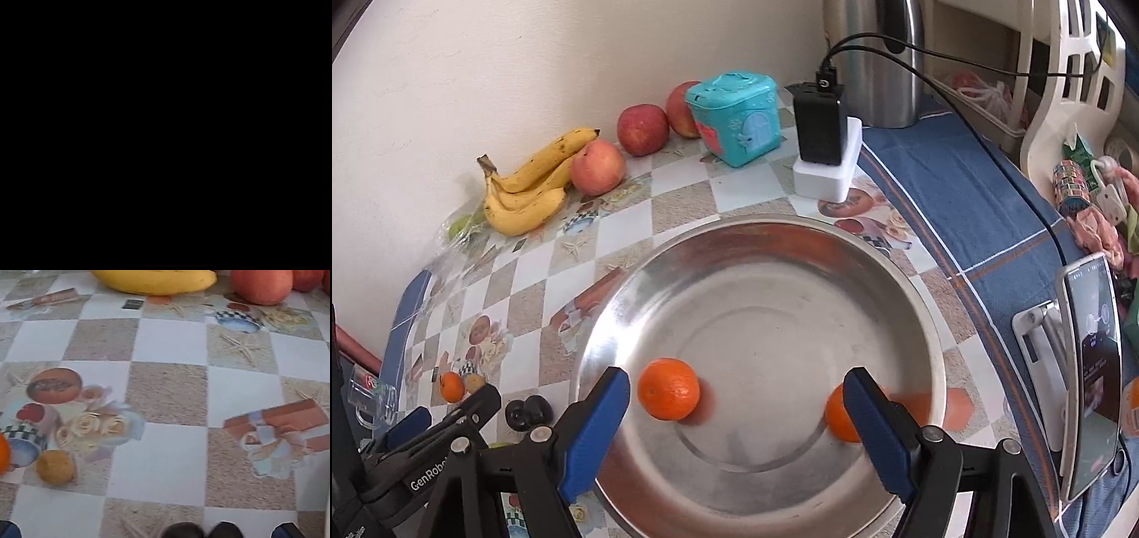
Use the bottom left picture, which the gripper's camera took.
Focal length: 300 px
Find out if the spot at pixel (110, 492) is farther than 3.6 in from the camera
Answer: yes
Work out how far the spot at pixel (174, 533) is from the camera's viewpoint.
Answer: approx. 15.6 cm
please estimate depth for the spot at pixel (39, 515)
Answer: approx. 18.2 cm
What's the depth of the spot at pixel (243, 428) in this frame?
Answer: approx. 22.4 cm
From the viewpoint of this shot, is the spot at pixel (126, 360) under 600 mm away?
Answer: yes
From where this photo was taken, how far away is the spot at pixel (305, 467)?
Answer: approx. 20.5 cm
